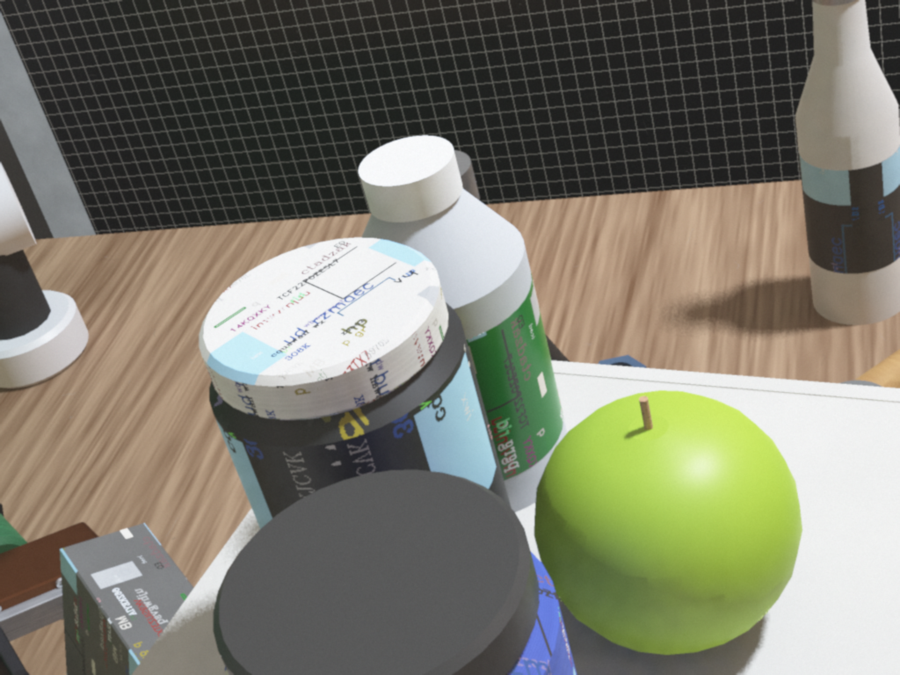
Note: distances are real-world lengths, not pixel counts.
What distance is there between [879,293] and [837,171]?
0.309ft

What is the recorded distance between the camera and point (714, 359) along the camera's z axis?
91.9 centimetres

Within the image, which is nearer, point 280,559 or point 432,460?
point 280,559

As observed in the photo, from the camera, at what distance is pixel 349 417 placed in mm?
370

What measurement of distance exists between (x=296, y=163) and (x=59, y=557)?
790 mm

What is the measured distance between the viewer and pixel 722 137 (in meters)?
1.324

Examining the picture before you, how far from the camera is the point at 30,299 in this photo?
1067mm

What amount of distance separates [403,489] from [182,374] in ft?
2.415

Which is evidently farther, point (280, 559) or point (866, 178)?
point (866, 178)

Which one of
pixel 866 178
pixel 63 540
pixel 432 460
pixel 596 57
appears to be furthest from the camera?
pixel 596 57

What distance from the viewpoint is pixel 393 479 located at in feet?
1.104

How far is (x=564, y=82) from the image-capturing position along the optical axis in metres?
1.325

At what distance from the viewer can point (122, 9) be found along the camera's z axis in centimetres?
138.3

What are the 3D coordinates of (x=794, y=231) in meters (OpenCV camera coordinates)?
(0.246, -0.076, 1.018)

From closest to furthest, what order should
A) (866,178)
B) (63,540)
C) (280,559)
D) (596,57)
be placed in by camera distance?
1. (280,559)
2. (63,540)
3. (866,178)
4. (596,57)

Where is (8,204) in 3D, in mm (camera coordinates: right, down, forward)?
(-315, -95, 1016)

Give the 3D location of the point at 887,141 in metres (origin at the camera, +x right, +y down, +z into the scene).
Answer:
(0.259, -0.116, 0.845)

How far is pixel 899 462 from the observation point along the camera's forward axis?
46.1 cm

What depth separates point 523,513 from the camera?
482 mm

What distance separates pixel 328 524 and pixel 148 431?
2.272 ft

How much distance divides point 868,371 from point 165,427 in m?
0.473

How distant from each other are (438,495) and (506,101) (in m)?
1.057

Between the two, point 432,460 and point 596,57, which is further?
point 596,57
